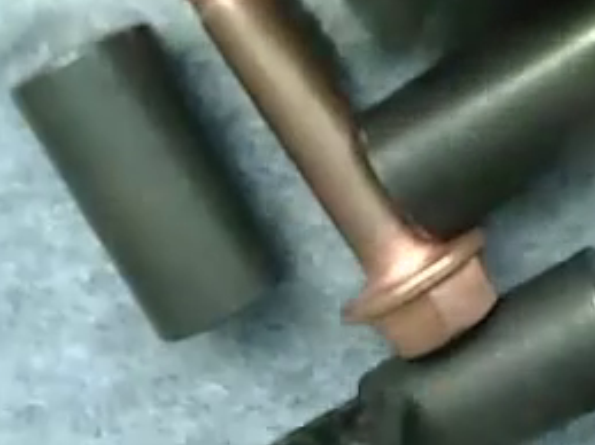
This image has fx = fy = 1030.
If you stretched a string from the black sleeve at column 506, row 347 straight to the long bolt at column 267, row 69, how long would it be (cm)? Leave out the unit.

4.2

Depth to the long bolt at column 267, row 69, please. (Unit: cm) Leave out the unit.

11.8

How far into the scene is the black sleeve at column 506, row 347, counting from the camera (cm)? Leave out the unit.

11.7

